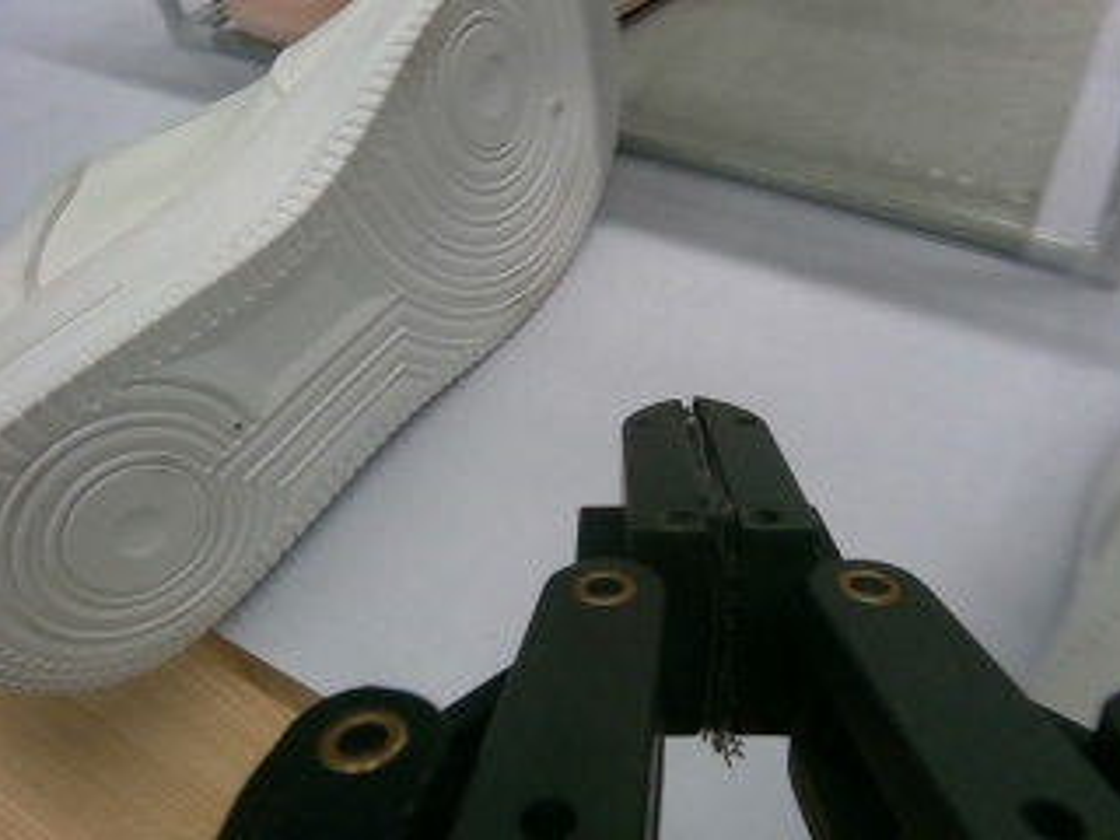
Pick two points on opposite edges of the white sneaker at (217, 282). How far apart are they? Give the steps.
Real span ≈ 10.9 cm
Opposite edges: (106, 158), (370, 452)
Span in the image = sqrt((370 - 106)^2 + (452 - 158)^2) = 395 px
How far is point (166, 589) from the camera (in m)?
0.185
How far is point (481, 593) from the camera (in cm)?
21.3
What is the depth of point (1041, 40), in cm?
35.4
